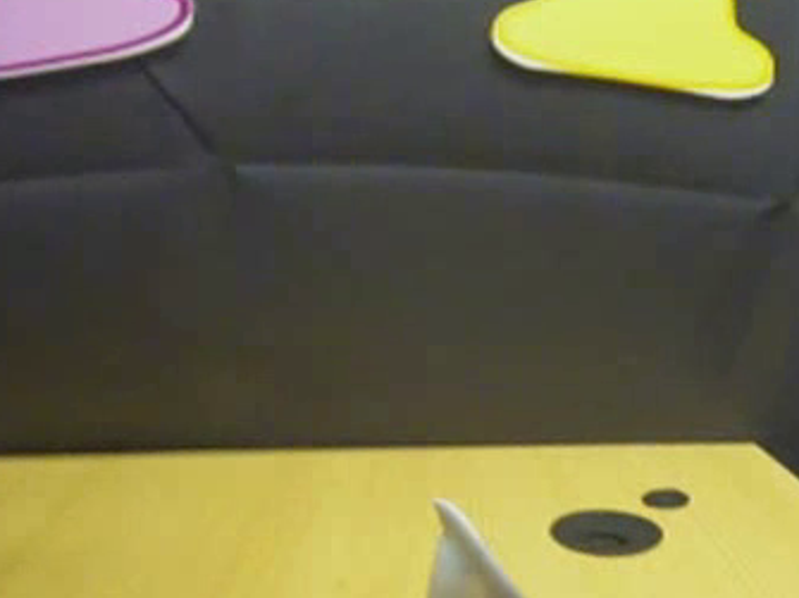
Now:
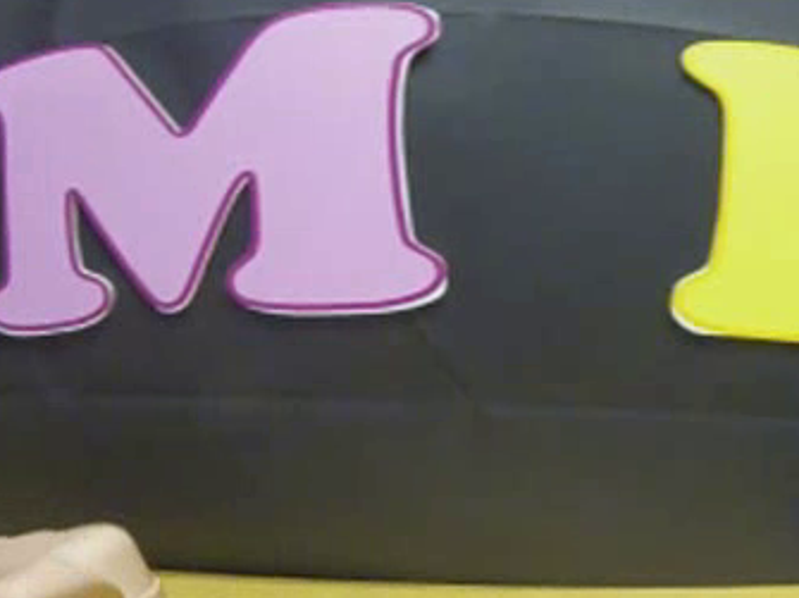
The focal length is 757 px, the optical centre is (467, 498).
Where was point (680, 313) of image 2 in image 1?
[505, 43]
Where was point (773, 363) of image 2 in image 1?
[639, 118]
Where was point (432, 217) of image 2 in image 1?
out of view
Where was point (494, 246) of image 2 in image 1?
out of view
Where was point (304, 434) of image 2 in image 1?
[19, 243]
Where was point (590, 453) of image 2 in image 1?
[394, 243]
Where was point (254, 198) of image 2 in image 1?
out of view
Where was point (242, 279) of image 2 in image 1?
out of view
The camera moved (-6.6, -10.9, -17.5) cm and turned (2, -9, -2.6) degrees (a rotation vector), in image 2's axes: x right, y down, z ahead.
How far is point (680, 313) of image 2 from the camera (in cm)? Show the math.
Match in image 1: (505, 43)
Lens distortion: too large to triangulate
Depth by eye ≈ 52.6 cm
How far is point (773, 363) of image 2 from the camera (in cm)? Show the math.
Match in image 1: (639, 118)
Lens distortion: too large to triangulate
Depth by eye ≈ 54.3 cm
